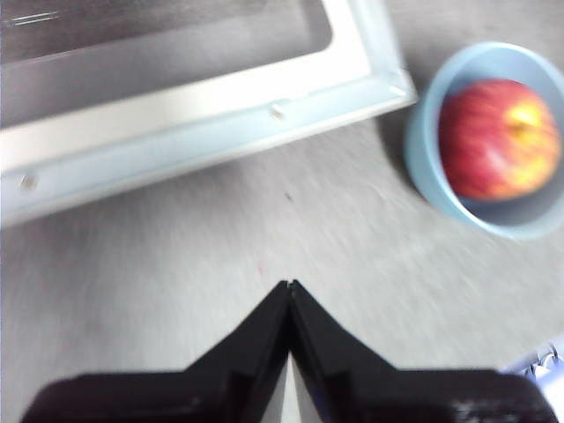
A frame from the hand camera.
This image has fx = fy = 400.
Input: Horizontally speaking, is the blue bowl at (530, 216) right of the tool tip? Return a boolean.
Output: true
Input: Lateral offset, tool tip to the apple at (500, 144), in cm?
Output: It comes to 12.3 centimetres to the right.
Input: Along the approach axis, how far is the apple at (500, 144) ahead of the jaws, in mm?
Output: 131 millimetres.
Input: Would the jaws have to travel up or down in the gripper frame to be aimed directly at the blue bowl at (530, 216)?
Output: Move the gripper down.
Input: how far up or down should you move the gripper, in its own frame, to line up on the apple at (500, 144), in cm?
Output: Move 2.5 centimetres up.
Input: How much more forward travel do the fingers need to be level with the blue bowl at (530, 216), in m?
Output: 0.133 metres forward.
